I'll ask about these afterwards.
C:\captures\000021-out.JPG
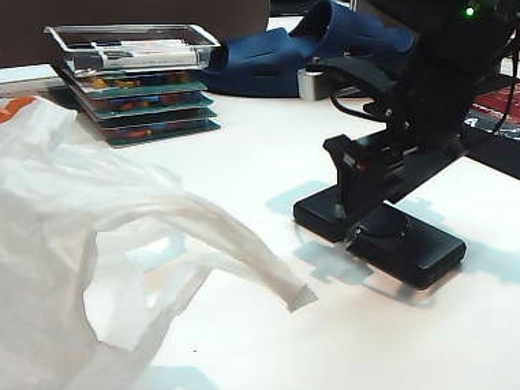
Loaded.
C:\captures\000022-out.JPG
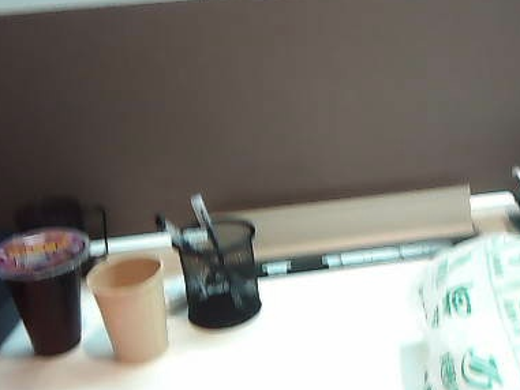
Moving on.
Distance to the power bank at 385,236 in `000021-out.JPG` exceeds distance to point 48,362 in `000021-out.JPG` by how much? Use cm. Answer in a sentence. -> That's about 22.9 cm.
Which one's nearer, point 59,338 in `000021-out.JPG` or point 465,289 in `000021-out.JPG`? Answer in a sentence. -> That would be point 59,338 in `000021-out.JPG`.
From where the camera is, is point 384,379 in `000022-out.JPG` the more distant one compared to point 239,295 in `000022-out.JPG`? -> No
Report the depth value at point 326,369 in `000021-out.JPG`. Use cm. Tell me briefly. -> Estimated at 38.8 cm.
